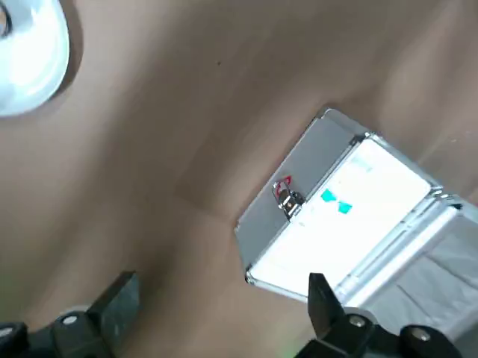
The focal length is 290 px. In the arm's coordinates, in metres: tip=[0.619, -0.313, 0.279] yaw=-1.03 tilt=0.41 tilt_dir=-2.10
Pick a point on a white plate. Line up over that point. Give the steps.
White plate: at (35, 48)
Where the gripper would land: (195, 127)
Error right in the picture ≈ -0.168 m
Error up in the picture ≈ 0.105 m
Picture right, in the arm's axes = (cos(yaw), sin(yaw)) = (cos(-1.03), sin(-1.03)) = (0.515, -0.857)
Picture up, in the arm's axes = (-sin(yaw), cos(yaw)) = (0.857, 0.515)
Move = error right · picture right + error up · picture up = -0.168 · (0.515, -0.857) + 0.105 · (0.857, 0.515) = (0.003, 0.198) m
New position = tip + move = (0.619, -0.313) + (0.003, 0.198) = (0.622, -0.115) m
Distance to move = √(0.003² + 0.198²) = 0.198 m
Lined up to begin with (within 0.02 m)? 0.198 ≥ 0.02, so no
